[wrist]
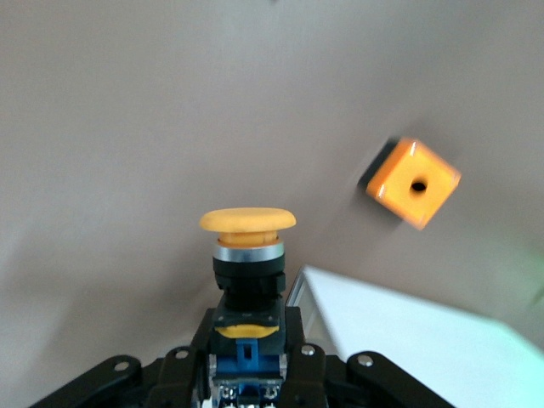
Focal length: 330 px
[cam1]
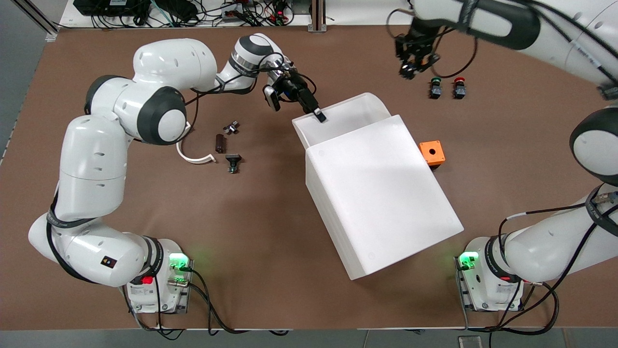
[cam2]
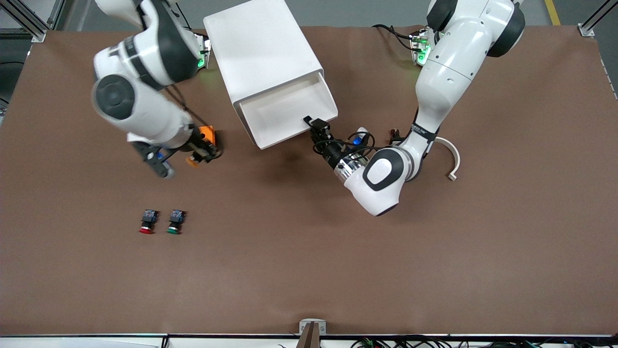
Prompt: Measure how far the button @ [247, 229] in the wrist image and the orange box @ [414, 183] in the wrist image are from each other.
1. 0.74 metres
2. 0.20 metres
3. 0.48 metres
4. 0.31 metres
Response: 4

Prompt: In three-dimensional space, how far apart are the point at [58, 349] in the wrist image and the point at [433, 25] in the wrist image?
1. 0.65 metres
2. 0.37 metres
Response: 1

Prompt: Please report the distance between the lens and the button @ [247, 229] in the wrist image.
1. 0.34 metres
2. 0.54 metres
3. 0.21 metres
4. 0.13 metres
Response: 4

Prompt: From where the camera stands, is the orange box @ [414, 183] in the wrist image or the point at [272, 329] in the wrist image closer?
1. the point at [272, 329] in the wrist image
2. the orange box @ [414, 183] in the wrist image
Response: 1

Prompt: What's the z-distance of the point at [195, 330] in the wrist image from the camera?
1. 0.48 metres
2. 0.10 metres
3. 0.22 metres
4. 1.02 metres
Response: 1

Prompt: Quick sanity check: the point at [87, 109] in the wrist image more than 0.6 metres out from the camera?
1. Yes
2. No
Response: 2

